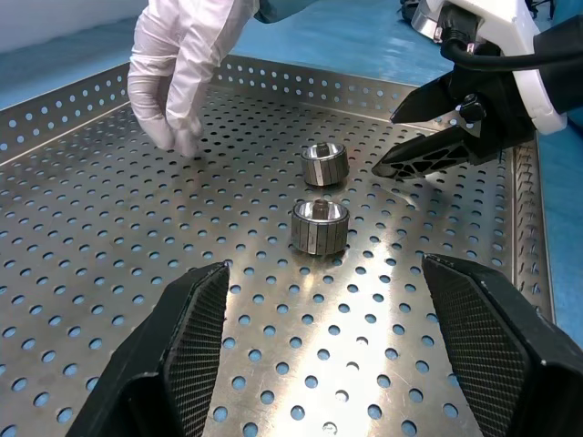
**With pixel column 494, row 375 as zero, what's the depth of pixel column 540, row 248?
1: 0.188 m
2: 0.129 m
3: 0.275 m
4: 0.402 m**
2

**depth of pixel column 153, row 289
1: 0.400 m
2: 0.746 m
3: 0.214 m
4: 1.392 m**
3

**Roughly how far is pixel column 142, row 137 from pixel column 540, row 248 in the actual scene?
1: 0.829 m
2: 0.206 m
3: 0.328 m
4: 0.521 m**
3

